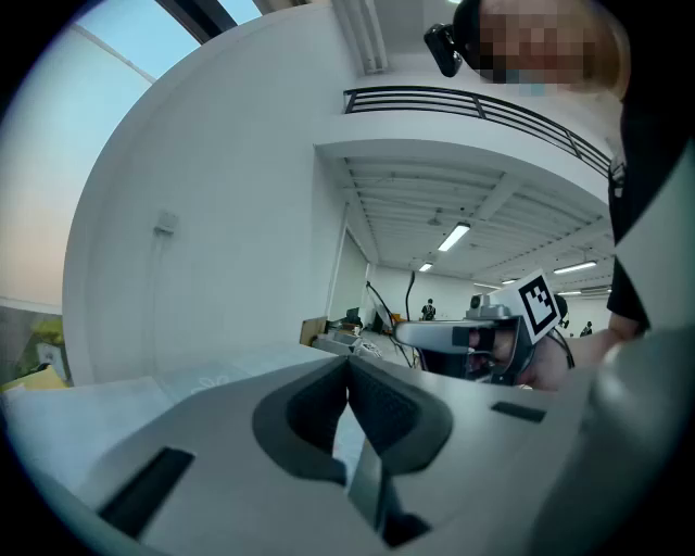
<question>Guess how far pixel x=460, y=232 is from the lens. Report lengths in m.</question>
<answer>2.171 metres from the camera.</answer>
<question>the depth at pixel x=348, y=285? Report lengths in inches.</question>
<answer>The camera is 135.8 inches from pixel x=348, y=285.</answer>
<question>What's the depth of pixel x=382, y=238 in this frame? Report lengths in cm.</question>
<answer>Roughly 373.3 centimetres from the viewpoint.</answer>
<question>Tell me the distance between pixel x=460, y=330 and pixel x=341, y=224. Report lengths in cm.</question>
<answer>I'd say 219.7 centimetres.</answer>
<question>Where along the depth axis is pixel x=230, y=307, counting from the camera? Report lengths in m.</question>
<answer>Its depth is about 0.800 metres.</answer>
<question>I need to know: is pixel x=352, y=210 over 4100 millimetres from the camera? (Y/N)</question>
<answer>N</answer>
